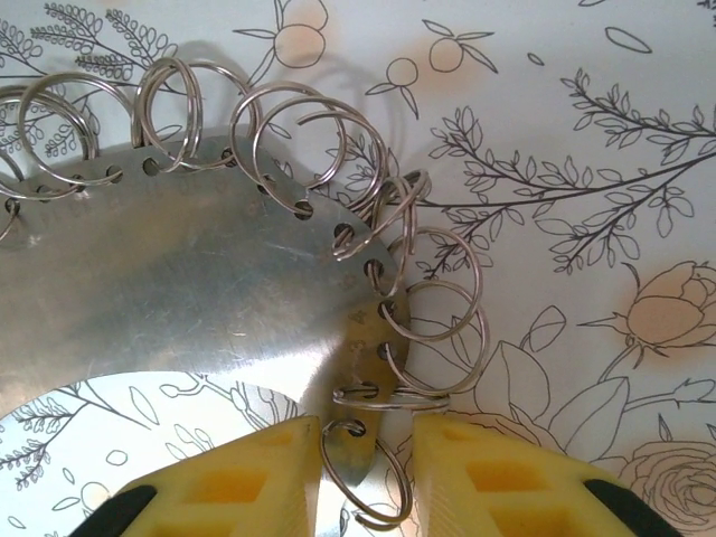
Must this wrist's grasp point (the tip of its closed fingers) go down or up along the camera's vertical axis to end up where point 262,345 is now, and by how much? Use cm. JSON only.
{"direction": "up", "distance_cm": 1.8}

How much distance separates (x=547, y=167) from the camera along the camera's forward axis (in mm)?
85

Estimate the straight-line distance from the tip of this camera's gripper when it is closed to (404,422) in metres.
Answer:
0.009

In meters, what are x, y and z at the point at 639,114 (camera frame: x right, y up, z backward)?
(0.052, 0.029, -0.082)

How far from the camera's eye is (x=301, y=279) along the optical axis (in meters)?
0.10

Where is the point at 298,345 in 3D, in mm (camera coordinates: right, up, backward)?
(-14, -17, -98)

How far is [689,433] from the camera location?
0.284 feet

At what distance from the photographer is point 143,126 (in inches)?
3.88

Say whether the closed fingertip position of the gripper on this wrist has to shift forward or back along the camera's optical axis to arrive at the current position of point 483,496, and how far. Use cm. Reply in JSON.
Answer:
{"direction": "back", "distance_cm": 3.3}

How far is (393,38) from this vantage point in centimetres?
8.8

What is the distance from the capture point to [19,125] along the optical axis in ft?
0.34

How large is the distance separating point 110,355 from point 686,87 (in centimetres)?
13.7

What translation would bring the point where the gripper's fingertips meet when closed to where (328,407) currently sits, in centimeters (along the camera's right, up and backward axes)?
(-0.9, 0.4, -0.5)

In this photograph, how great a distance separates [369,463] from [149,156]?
8.6cm

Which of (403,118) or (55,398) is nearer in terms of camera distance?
(403,118)

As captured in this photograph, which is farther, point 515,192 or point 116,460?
point 116,460

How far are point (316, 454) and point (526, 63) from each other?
8.7cm

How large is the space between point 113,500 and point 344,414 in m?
0.05

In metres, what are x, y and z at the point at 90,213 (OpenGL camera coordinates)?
(-0.065, 0.013, -0.104)

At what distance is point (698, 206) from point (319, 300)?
7.7cm

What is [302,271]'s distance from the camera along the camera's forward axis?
96 mm

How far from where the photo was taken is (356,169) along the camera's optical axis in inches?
3.62

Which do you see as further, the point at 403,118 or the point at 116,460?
the point at 116,460

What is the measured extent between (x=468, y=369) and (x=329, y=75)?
0.224 ft

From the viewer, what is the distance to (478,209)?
89 mm
